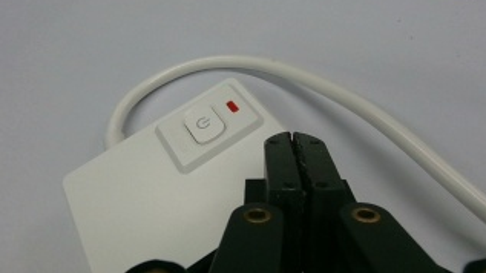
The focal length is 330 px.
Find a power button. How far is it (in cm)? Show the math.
Pixel: (203, 123)
Edge pixels: (191, 133), (215, 113)
Size in pixels = sqrt((215 - 191)**2 + (133 - 113)**2) = 31 px
True size ~ 1.2 cm
Depth = focal length * true size / size in pixels = 330 * 1.2 / 31 = 12.8 cm
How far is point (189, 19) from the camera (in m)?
0.223
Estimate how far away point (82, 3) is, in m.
0.255
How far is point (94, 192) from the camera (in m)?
0.128
